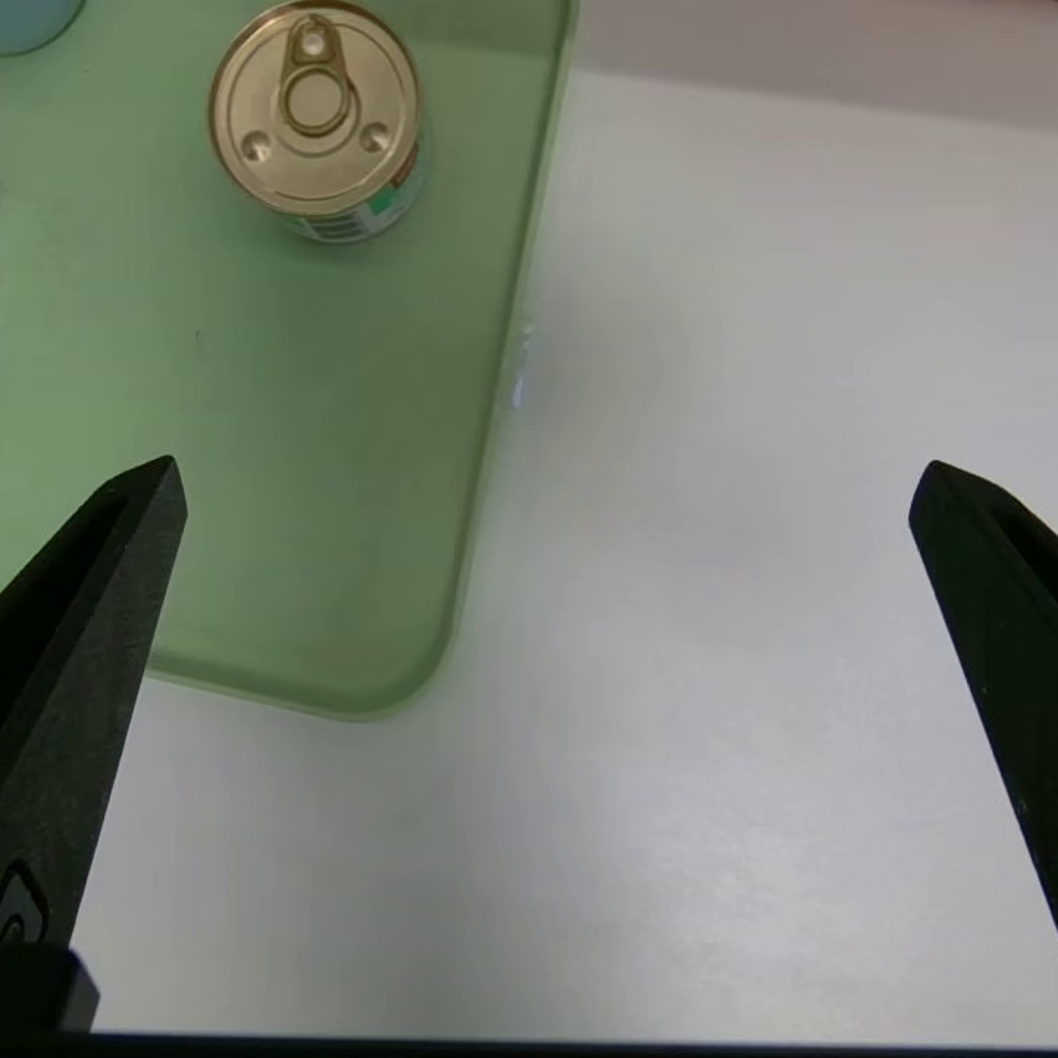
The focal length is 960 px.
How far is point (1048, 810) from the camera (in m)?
0.089
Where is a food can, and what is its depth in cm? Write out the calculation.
Location: (313, 112)
Edges: (209, 121), (422, 121)
Span in pixels = 422 - 209 = 213 px
Real span ≈ 6.6 cm
Distance from the camera = focal length * real span / span in pixels = 960 * 6.6 / 213 = 29.7 cm
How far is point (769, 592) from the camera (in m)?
0.306
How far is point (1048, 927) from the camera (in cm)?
29.4
